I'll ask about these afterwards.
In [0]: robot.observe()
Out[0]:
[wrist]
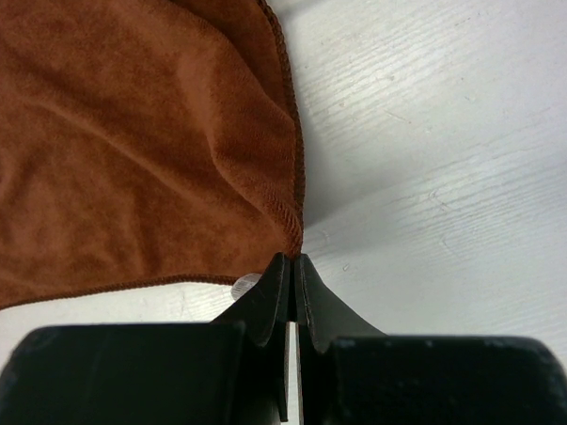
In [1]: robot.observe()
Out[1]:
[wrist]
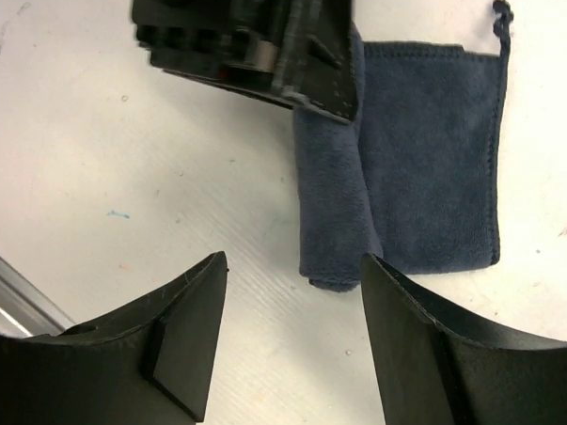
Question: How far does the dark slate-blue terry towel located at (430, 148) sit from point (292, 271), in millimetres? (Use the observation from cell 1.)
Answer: 119 millimeters

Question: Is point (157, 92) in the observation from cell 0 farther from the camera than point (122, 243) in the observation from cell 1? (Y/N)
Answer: N

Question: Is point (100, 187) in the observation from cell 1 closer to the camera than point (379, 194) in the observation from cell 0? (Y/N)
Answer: N

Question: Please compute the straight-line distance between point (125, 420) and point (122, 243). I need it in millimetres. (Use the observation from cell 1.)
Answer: 213 millimeters

